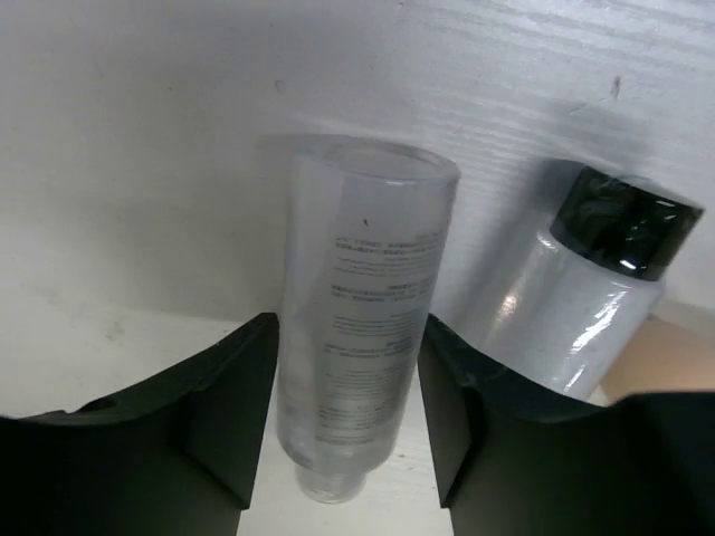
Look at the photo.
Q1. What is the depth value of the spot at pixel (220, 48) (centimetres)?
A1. approximately 11.4 centimetres

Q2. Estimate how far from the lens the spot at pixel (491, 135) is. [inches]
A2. approximately 4.8 inches

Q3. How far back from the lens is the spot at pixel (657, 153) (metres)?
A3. approximately 0.122 metres

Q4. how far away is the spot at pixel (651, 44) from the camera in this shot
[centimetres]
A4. approximately 11.0 centimetres

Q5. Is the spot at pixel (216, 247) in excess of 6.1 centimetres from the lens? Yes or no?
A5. yes

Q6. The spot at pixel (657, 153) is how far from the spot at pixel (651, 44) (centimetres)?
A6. approximately 2.9 centimetres

